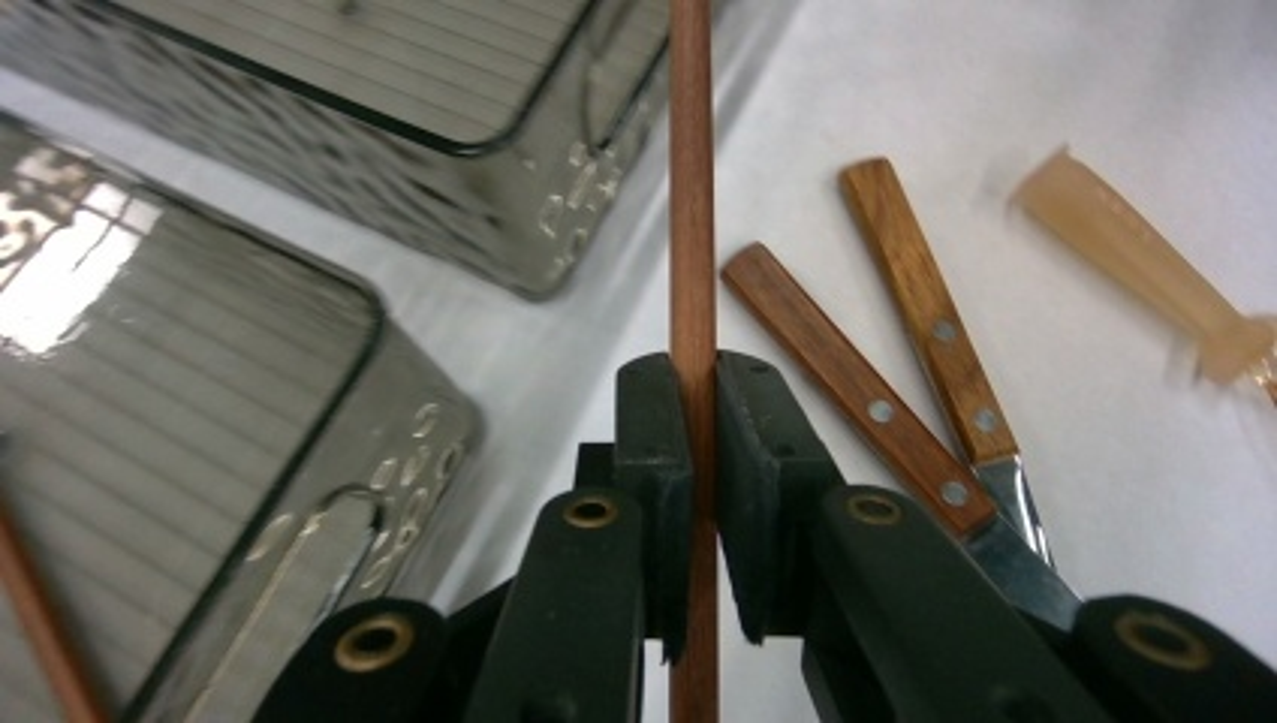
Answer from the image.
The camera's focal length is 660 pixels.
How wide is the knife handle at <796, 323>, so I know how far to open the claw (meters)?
Around 0.014 m

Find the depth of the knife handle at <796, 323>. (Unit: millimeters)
Around 186 mm

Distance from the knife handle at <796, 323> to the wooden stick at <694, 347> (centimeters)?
Around 10.0 cm

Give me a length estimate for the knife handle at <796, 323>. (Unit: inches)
Around 3.8 in

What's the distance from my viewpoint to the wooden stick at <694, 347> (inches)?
Around 3.7 in

